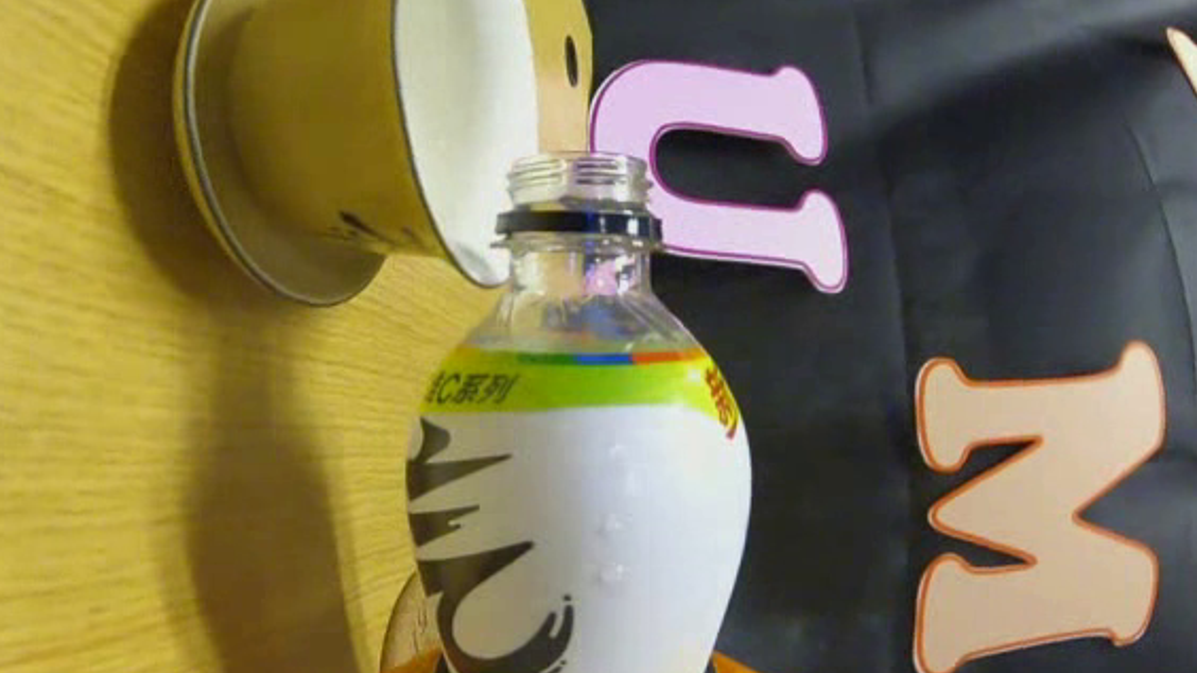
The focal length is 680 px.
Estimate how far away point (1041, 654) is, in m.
0.574
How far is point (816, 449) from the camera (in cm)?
69.8
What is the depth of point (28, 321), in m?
0.082
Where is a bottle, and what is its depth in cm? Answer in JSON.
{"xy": [576, 478], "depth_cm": 10.0}
